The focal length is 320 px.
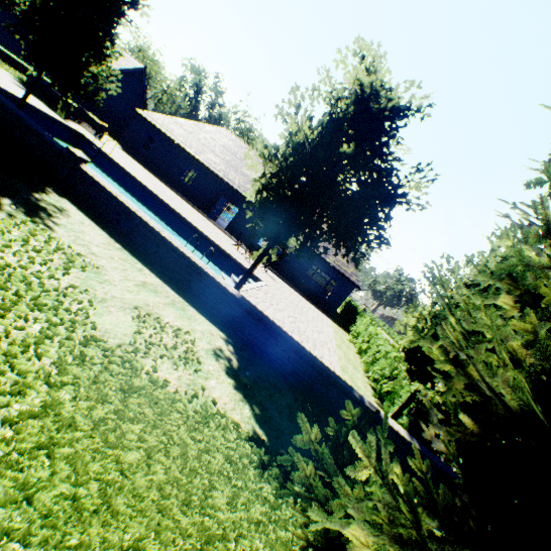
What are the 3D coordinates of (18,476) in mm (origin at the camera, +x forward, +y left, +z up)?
(2326, 1871, -1465)

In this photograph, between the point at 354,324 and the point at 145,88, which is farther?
the point at 145,88

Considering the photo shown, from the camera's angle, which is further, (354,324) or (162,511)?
(354,324)

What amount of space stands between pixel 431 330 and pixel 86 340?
411 cm

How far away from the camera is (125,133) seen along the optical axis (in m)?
29.9

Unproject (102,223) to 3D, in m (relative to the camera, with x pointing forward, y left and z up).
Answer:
(8.38, 4.50, 1.35)

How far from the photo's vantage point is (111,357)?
411cm

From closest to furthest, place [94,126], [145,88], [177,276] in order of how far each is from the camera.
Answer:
1. [177,276]
2. [94,126]
3. [145,88]

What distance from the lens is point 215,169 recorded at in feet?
94.4

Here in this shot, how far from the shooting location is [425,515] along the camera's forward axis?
6.91 feet

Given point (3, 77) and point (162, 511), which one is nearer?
point (162, 511)

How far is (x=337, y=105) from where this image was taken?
8128 millimetres

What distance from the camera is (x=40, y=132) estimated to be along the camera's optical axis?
8.72m

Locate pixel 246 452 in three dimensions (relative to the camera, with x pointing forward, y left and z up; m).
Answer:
(4.28, 0.38, -2.36)

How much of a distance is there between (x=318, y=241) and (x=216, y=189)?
74.3 feet

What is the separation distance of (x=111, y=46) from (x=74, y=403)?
11.9m

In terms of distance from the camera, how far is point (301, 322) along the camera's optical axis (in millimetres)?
15582

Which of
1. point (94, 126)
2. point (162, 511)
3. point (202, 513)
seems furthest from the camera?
point (94, 126)

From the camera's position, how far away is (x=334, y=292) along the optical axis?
1080 inches

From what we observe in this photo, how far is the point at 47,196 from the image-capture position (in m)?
7.44

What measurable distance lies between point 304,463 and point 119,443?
6.18 ft

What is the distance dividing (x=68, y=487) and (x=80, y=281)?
3.55 metres

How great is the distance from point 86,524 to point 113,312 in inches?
130
